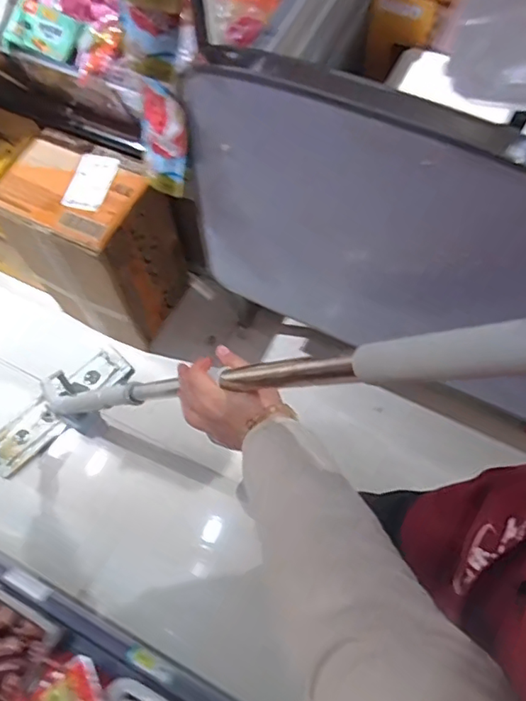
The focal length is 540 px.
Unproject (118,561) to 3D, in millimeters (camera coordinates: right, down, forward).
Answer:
(-337, 490, 1247)

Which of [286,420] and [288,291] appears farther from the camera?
[288,291]

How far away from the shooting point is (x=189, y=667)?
117.9cm

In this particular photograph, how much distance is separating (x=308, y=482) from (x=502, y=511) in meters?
0.24

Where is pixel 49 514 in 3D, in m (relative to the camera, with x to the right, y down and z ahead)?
(-0.513, 0.391, 1.270)

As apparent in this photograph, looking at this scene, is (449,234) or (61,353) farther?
(61,353)

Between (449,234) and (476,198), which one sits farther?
(449,234)

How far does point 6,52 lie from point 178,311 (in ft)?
2.42

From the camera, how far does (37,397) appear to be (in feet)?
4.30

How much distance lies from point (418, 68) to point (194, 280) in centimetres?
75.8

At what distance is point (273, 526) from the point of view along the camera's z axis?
0.40 m

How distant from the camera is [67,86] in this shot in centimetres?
98.1

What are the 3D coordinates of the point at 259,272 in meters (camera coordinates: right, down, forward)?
(-0.008, -0.151, 1.040)

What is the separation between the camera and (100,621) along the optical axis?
109.5 cm

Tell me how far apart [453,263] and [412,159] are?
0.19m

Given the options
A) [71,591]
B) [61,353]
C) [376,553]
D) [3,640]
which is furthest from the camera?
[61,353]

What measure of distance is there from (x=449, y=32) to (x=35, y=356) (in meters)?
1.22

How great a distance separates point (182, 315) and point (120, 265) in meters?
0.37

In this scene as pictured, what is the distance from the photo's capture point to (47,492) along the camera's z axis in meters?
1.28

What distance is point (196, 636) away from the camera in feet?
3.96

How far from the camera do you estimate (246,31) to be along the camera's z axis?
736mm

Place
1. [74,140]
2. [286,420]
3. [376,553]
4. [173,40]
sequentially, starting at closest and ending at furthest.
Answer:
[376,553]
[286,420]
[173,40]
[74,140]

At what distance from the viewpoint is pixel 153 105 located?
2.507ft
